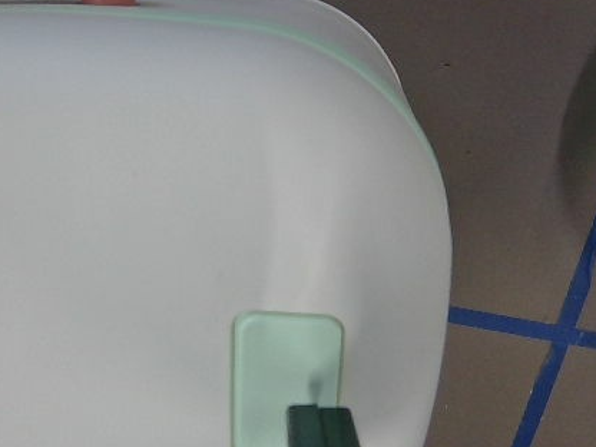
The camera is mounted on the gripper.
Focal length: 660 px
Q1. how far away is the light green button at column 290, row 373 from the camera in this shot
Use centimetres. Answer in JSON.
A1. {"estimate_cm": 15.8}

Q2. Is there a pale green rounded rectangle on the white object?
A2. Yes, there is.

Q3. Compute the depth of the spot at column 535, row 141 in camera coordinates. Use centimetres. Answer in JSON.
A3. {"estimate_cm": 31.8}

Q4. Is the spot at column 287, row 29 further back in the scene than the spot at column 578, row 53? Answer in JSON.
A4. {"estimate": false}

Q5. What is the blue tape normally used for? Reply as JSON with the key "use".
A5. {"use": "marking lines or areas on a surface, or masking edges"}

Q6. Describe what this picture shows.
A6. A close view of a large, smooth white object with a rounded corner and a pale green rectangular patch, above a brownish surface marked with crossing blue lines, with a dark gripper tip at the bottom edge.

Q7. Is the spot at column 315, row 281 nearer than 10 centimeters to the camera or not? Answer in JSON.
A7. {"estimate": false}

